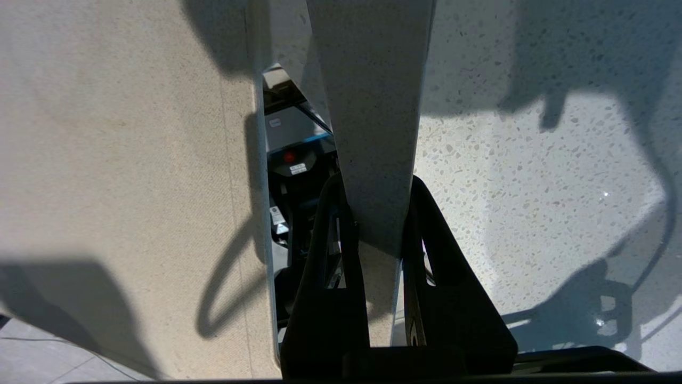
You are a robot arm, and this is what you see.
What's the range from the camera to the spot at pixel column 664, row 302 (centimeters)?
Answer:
about 29.5 cm
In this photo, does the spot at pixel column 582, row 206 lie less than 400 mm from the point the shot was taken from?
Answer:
yep
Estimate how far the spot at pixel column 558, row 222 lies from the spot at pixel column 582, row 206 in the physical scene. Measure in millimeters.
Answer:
about 20 mm
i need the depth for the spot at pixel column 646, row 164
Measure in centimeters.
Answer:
about 23.0 cm
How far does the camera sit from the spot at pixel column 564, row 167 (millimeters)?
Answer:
about 233 mm
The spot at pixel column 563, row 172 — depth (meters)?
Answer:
about 0.235 m
